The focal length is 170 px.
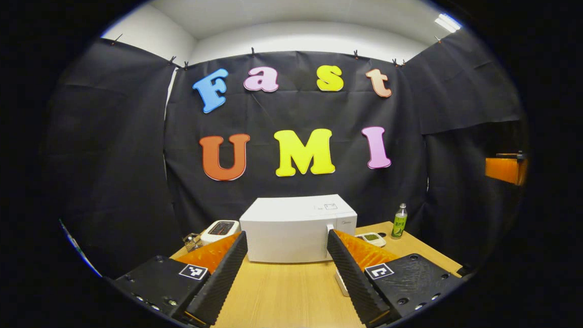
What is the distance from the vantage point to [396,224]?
559 mm

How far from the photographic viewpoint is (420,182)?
838mm

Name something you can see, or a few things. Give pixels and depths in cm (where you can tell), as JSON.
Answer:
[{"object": "white box-shaped microwave oven", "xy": [298, 229], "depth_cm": 48.0}, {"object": "light wooden table", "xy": [292, 292]}]

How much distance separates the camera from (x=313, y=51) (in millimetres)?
899

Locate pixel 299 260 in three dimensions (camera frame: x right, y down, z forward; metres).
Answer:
(0.031, 0.409, 0.501)

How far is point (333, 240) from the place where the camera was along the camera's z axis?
13.2 cm

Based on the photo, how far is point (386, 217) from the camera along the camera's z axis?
2.898 feet

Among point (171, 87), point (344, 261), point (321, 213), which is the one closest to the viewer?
point (344, 261)

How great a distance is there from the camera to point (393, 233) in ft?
1.854

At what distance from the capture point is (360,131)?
0.911 metres

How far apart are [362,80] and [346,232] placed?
41.88 inches

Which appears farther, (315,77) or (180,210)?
(315,77)

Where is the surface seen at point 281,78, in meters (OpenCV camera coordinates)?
(-0.063, -0.625, 0.903)

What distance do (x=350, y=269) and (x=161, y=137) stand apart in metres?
1.086

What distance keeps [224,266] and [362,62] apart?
1.414 metres

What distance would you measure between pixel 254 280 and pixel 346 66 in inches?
57.03

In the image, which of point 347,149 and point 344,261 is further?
point 347,149

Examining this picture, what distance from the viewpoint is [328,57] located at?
0.909 meters
